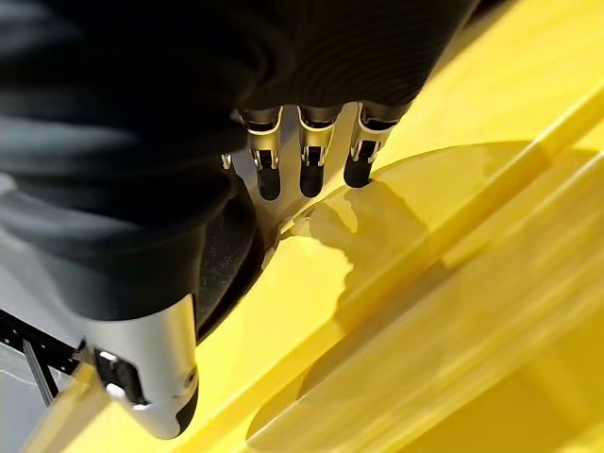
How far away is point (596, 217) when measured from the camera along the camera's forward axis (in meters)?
0.083

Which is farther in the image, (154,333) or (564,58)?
(564,58)

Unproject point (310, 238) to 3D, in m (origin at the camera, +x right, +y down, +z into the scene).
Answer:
(0.014, -0.002, 0.185)

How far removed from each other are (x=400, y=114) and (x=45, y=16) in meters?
0.102

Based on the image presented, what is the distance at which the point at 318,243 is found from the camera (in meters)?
0.172

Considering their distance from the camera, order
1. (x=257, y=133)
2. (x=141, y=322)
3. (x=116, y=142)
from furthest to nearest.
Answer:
(x=257, y=133) → (x=141, y=322) → (x=116, y=142)

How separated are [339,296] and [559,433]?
0.289 ft

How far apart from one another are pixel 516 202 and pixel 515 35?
111 millimetres

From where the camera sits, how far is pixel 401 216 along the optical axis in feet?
0.423

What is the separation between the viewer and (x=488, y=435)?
0.345 ft

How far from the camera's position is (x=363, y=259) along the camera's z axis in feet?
0.429

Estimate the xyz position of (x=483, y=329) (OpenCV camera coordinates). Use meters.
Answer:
(0.063, 0.028, 0.095)

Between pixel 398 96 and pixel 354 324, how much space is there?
81 mm

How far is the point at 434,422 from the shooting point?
10.6 cm

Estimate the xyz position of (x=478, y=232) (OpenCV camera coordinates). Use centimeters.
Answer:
(6.0, -0.3, 9.4)

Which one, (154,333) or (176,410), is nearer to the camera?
(154,333)

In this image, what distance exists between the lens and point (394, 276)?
4.42 inches

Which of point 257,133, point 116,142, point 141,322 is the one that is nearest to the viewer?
point 116,142

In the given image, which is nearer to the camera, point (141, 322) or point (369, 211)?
point (141, 322)

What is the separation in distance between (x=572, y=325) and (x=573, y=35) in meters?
0.110

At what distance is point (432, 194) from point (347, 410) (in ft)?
0.291

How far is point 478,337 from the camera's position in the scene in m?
0.096

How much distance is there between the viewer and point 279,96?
8.3cm
